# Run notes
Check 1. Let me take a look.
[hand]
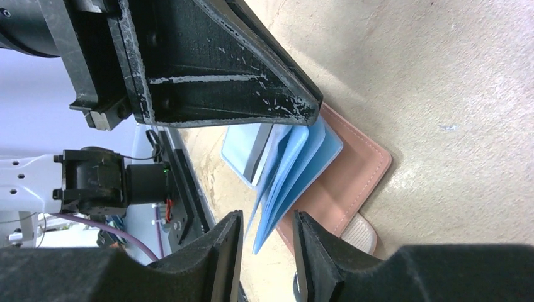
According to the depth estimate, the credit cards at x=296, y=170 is 158 millimetres from the camera.
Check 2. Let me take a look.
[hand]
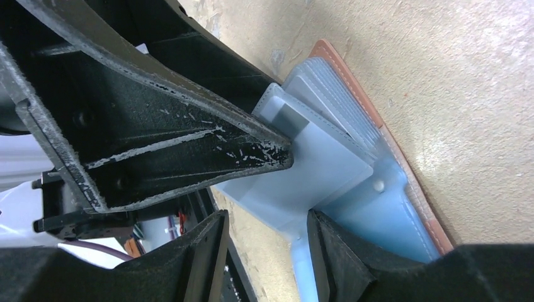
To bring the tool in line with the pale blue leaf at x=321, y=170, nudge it right.
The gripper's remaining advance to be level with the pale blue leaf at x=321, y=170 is 6 millimetres.
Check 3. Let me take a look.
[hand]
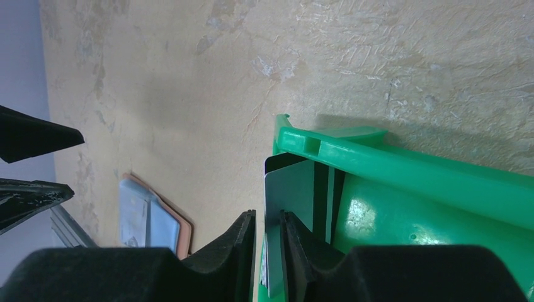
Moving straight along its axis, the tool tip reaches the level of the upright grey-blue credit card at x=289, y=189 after 12 millimetres.
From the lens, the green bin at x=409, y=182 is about 91 millimetres away.
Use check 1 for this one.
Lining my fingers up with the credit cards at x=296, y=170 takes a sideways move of 17 millimetres to the right.
